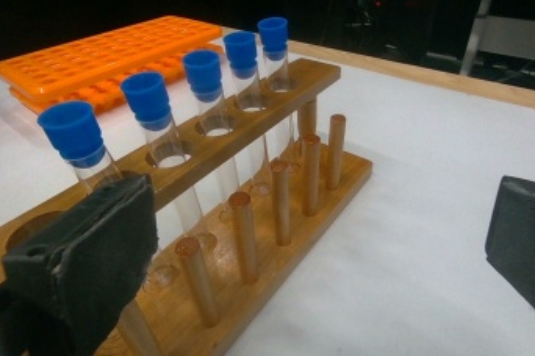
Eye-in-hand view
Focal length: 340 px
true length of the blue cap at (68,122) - 0.8 inches
